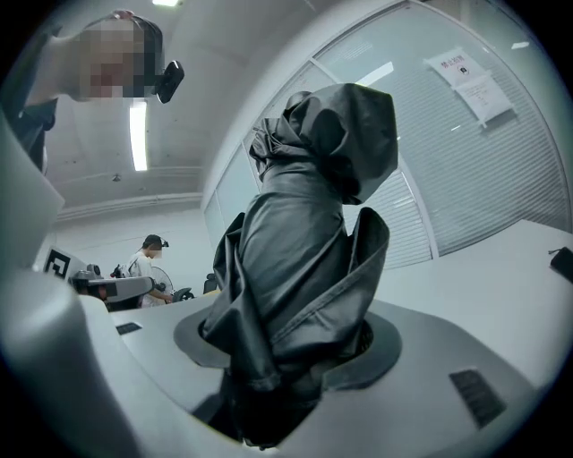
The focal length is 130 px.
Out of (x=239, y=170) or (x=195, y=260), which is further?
(x=195, y=260)

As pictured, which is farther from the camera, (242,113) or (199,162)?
(199,162)

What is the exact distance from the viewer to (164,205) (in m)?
2.377

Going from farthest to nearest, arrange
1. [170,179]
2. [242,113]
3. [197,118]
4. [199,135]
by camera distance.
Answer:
1. [170,179]
2. [199,135]
3. [197,118]
4. [242,113]

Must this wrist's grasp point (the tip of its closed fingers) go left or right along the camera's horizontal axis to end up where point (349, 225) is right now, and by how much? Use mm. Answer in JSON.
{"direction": "right", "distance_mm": 366}

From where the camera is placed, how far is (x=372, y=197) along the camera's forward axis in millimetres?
634

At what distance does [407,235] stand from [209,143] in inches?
114.04

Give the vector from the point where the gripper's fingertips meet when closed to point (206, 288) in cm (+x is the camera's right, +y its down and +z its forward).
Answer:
(-157.9, 116.5, 218.9)

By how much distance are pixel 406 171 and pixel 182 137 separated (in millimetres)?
3101

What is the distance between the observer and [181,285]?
83.42 inches

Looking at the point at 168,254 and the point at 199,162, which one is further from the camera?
the point at 199,162

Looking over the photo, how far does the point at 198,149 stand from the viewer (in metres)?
2.214

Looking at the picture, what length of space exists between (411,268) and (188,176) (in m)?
3.707

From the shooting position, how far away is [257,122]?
44.17 inches

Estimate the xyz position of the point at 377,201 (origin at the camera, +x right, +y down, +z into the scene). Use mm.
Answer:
(463, -127, 620)

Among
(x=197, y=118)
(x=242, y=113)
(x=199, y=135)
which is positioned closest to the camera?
(x=242, y=113)

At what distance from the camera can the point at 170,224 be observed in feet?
7.744

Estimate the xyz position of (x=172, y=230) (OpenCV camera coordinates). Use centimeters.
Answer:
(-241.2, 8.3, 235.0)

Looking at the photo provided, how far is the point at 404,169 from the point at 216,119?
260.2 centimetres

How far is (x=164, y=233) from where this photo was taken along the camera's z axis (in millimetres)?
2228

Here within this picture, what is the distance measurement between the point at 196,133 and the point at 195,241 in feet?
7.026

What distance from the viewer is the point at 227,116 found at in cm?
148.7

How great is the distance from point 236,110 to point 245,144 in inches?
22.85

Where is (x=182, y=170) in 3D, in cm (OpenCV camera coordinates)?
(-209.4, -111.7, 219.5)

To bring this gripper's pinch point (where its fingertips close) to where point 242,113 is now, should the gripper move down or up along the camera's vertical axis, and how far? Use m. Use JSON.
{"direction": "up", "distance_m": 1.365}

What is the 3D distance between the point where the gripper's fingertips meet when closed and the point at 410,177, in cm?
75.2

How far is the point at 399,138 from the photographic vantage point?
475 mm
